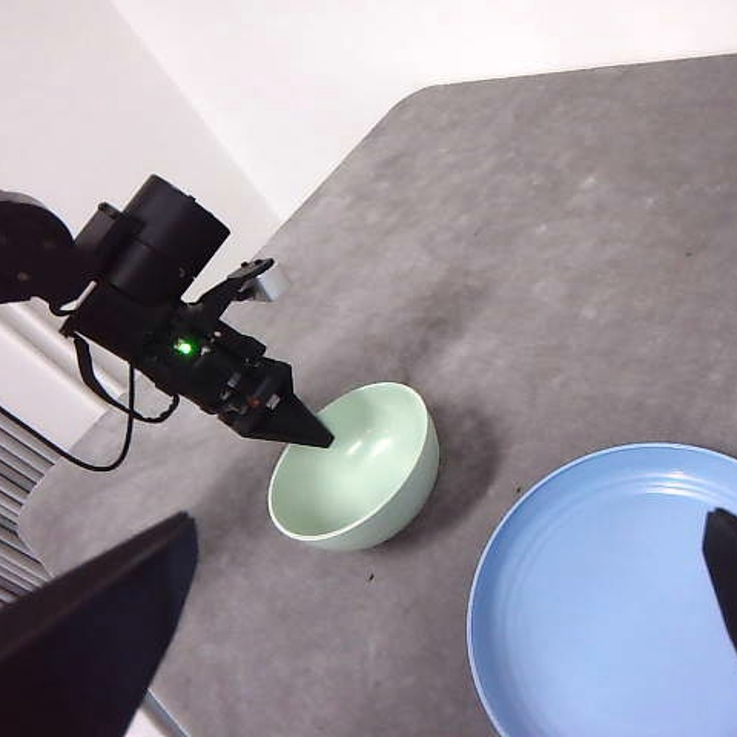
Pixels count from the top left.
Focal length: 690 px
whats the distance to the blue plate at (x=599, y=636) from the gripper fingers
In inches, please.
Answer:
12.1
Give the lateral move that would center the gripper on the green bowl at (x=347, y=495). In inches, please.
Answer:
left 3.1
would 26 inches of forward travel leave the gripper short of the green bowl
Reply YES or NO.
Answer:
NO
